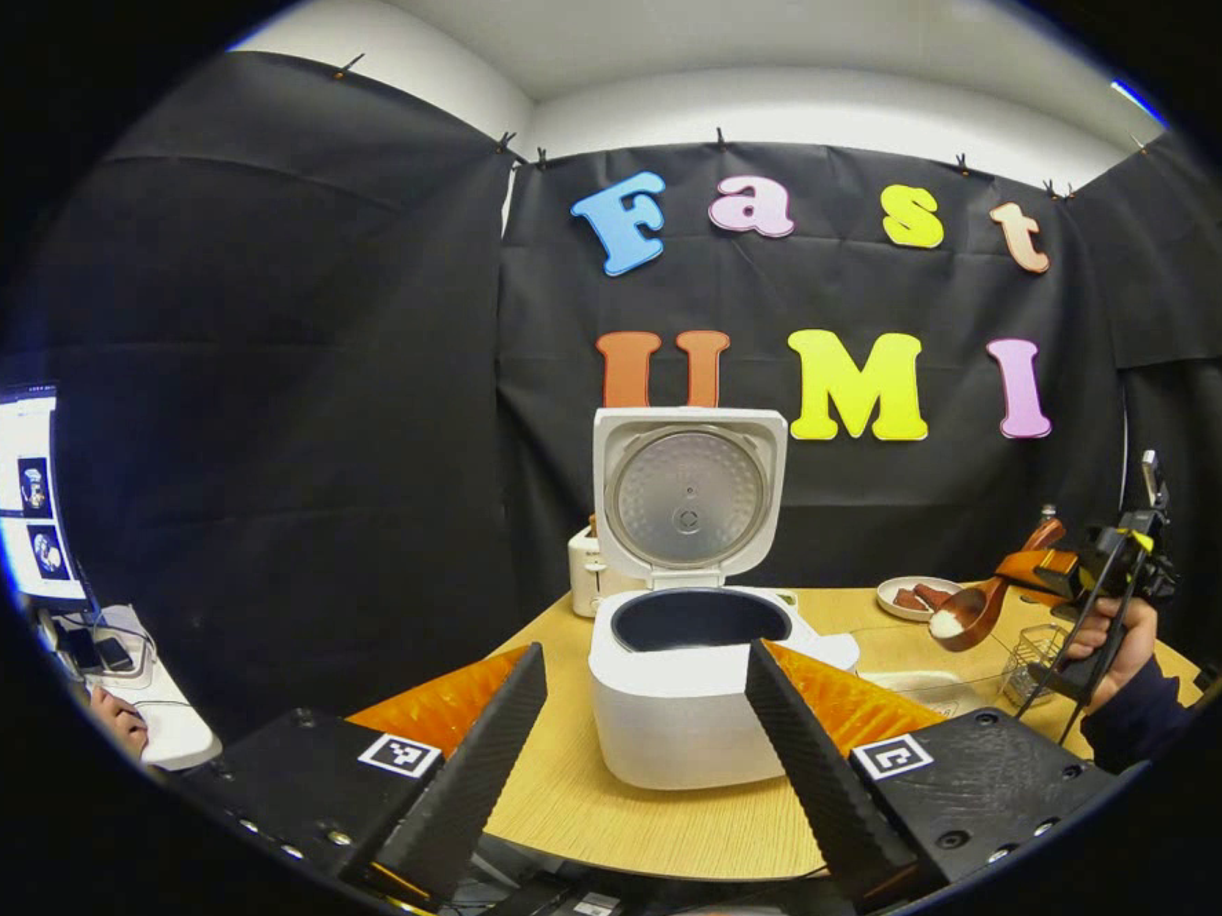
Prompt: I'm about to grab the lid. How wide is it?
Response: 21.6 cm.

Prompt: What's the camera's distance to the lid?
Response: 49.0 cm.

